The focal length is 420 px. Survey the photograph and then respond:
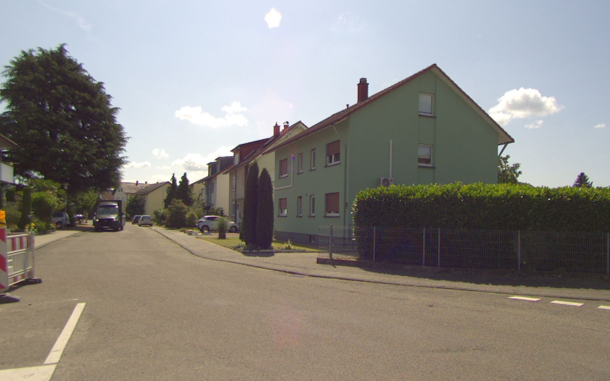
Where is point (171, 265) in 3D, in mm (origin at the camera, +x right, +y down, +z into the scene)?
(-3717, 2006, 11605)

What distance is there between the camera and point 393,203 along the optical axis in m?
13.1

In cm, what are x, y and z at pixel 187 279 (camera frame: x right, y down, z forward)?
(-252, 184, 897)

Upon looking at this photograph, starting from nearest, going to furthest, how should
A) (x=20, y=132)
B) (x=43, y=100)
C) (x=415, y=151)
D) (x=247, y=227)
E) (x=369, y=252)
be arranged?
(x=369, y=252) < (x=247, y=227) < (x=415, y=151) < (x=20, y=132) < (x=43, y=100)

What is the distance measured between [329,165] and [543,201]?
41.7 feet

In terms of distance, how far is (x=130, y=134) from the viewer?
1963 inches

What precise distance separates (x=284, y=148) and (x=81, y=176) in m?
25.2

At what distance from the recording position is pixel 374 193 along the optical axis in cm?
1353

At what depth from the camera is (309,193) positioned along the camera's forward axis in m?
26.2

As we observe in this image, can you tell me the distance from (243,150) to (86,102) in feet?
69.1

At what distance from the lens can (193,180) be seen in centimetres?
6998

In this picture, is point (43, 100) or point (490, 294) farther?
point (43, 100)

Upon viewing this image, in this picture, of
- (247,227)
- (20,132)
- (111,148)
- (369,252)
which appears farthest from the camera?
(111,148)

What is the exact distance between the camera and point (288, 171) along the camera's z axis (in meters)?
29.2

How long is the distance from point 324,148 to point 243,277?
606 inches

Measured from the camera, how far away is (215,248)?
59.4 ft

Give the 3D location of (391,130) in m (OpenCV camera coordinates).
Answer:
(4.59, -3.06, 22.88)

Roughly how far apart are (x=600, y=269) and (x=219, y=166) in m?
48.3

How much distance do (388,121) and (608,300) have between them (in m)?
15.7

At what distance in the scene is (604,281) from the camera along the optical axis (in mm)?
10807

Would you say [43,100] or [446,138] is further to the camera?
[43,100]

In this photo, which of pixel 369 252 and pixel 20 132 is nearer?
pixel 369 252

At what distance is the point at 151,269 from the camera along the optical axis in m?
10.4
